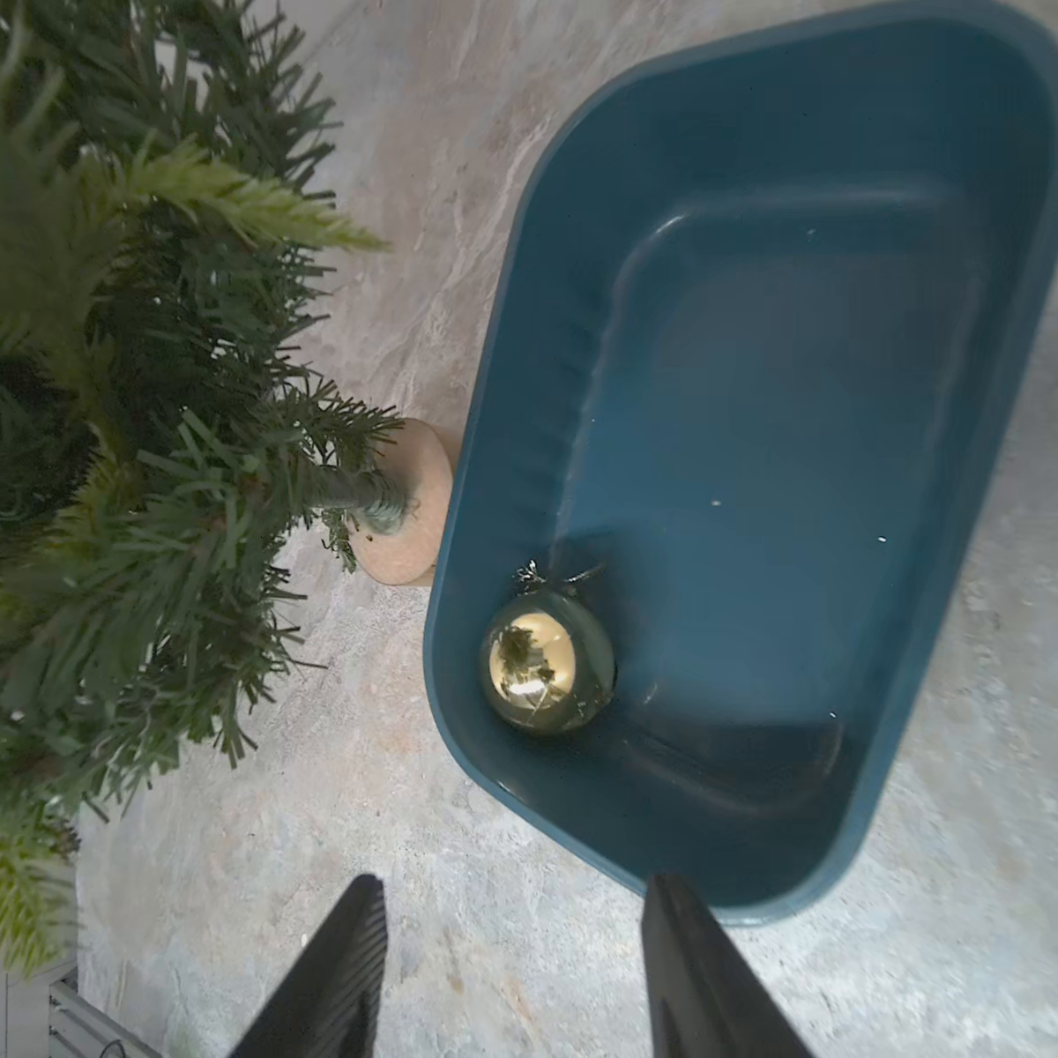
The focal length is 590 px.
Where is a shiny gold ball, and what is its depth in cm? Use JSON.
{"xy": [547, 659], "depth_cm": 23.7}
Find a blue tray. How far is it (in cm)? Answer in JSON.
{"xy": [794, 214], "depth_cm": 22.8}
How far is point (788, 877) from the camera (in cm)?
17.6
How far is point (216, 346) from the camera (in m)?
0.152
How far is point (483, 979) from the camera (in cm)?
31.2
